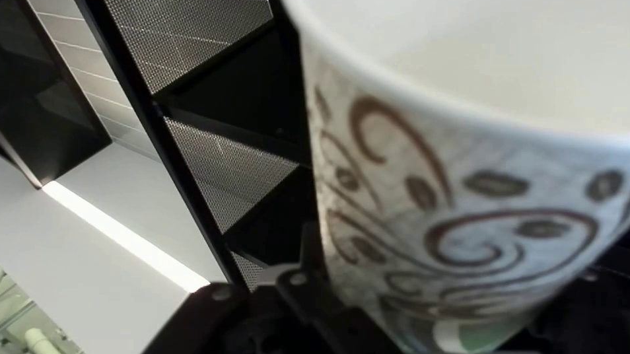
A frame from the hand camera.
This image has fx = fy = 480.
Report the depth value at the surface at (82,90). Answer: 1.84 m
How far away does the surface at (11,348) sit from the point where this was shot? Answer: 2.60 m
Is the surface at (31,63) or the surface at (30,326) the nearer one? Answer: the surface at (31,63)
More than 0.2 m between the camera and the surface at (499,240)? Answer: no
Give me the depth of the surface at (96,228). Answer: 1.56 m
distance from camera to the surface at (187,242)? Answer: 1.41 m
